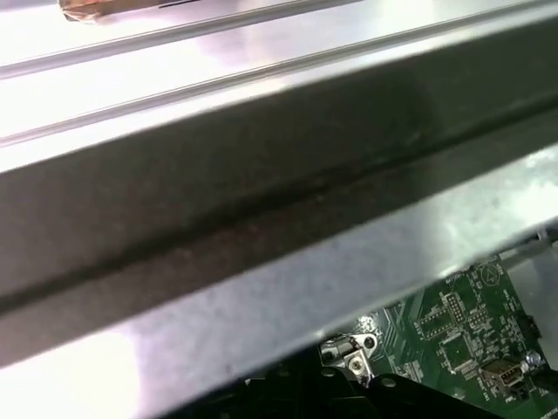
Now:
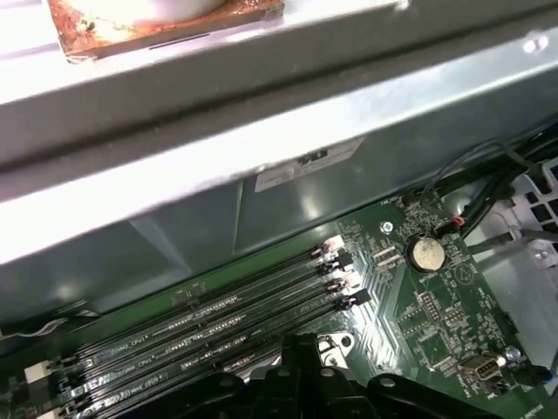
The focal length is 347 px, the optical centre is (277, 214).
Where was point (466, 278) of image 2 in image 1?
[493, 279]
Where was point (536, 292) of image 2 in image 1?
[557, 294]
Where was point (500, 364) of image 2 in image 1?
[523, 370]
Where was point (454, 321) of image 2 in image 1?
[478, 323]
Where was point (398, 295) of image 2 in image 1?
[424, 296]
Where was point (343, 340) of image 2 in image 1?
[366, 341]
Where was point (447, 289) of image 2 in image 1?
[473, 290]
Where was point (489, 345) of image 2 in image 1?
[510, 348]
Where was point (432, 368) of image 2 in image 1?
[453, 371]
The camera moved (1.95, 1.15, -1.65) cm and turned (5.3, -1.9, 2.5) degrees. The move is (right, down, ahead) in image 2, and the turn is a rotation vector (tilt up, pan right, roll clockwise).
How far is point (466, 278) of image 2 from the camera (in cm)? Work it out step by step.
In image 1: (493, 279)
Lens distortion: small
Corrected for the turn = (493, 279) rotated by (-5.3, 1.9, -2.5) degrees = (518, 304)
Parallax in x = 518 - 466 = 52 px
Pixels from centre = 518 - 277 = 241 px
Depth = (focal length × move right - pixels from centre × move ahead) / parallax = (347 × 1.95 - 241 × (-1.65)) / 52 = (676.65 - (-397.65)) / 52 = 1074.3 / 52 = 20.7 cm
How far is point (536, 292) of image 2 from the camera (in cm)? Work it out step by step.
In image 1: (557, 294)
Lens distortion: small
Corrected for the turn = (557, 294) rotated by (-5.3, 1.9, -2.5) degrees = (588, 318)
Parallax in x = 588 - 536 = 52 px
Pixels from centre = 588 - 277 = 311 px
Depth = (focal length × move right - pixels from centre × move ahead) / parallax = (347 × 1.95 - 311 × (-1.65)) / 52 = (676.65 - (-513.15)) / 52 = 1189.8 / 52 = 22.9 cm
